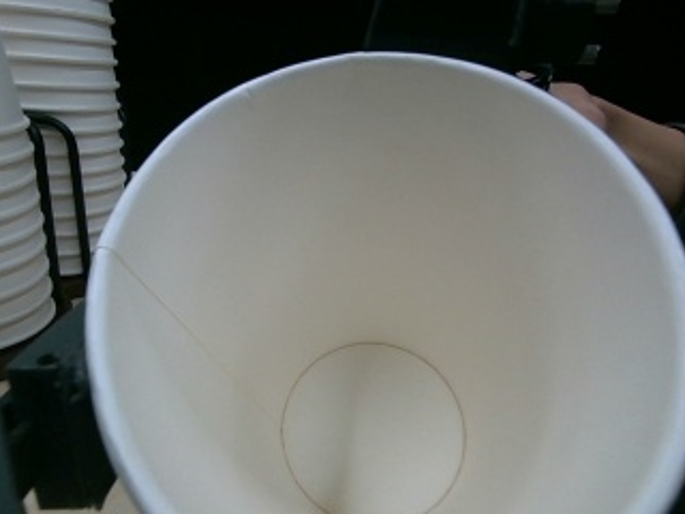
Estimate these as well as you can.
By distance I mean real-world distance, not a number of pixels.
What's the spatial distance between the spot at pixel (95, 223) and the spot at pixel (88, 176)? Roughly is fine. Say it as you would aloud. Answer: Three centimetres
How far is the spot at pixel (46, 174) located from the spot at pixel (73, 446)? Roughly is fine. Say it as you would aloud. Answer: Twenty-five centimetres
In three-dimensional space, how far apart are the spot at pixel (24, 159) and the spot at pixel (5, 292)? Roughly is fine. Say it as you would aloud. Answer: Seven centimetres
